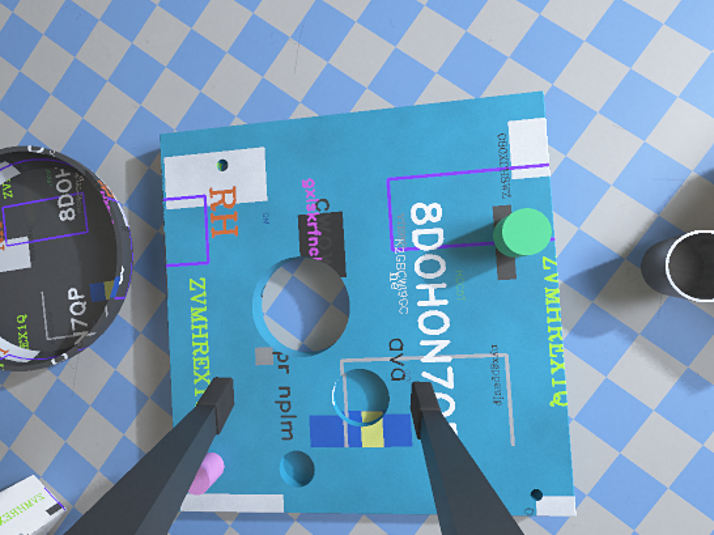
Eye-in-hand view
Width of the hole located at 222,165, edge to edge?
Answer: 0.007 metres.
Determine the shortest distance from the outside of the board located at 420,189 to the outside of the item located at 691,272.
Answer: 0.044 metres.
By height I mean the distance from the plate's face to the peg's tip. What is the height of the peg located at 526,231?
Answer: 0.021 metres.
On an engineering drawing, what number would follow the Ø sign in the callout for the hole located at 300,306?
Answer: 0.054 metres.
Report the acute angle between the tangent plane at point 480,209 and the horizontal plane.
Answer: 0 deg.
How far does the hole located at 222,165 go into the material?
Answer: 0.008 metres.
